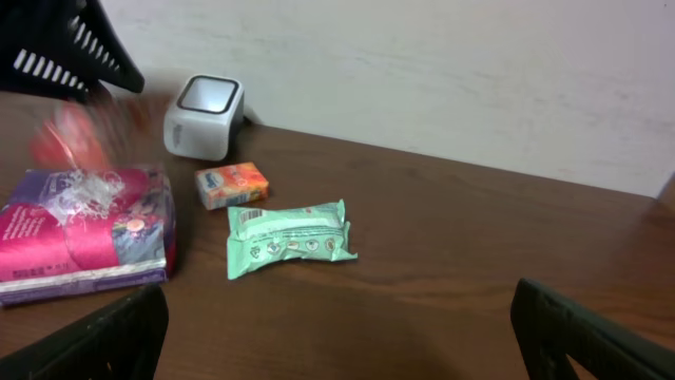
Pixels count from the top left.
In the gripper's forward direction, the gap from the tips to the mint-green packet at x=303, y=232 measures 209 mm.
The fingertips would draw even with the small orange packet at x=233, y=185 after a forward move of 284 mm.
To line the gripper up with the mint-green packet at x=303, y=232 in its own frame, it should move 31 mm left and 103 mm down.
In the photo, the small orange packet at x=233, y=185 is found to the left of the gripper.
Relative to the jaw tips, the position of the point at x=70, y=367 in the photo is lower.
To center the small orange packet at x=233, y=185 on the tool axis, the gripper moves 117 mm left and 88 mm down.
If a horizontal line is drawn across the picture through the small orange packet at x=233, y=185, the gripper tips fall below it.
